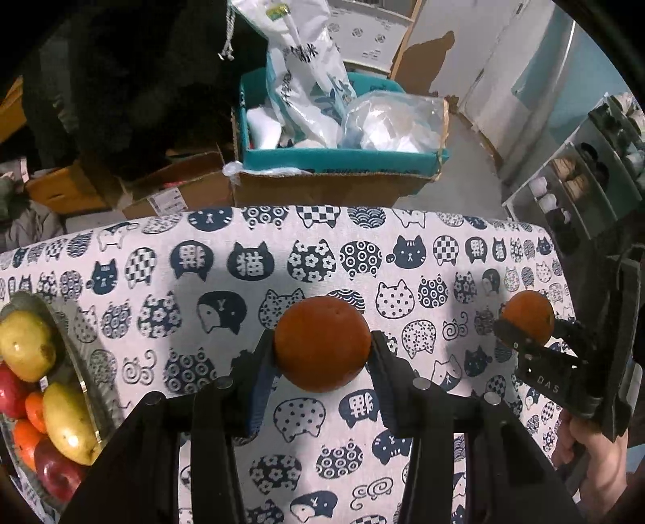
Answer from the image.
### Checking: how far is pixel (267, 431) from my camera right now? A rough figure will do. Write numbers in words.
Sixteen centimetres

### distance camera pixel (297, 91)
A rough figure will do. Write numbers in words.
Thirty-one centimetres

### Do you think pixel (355, 358) or pixel (420, 295) is closer to the camera?
Pixel (355, 358)

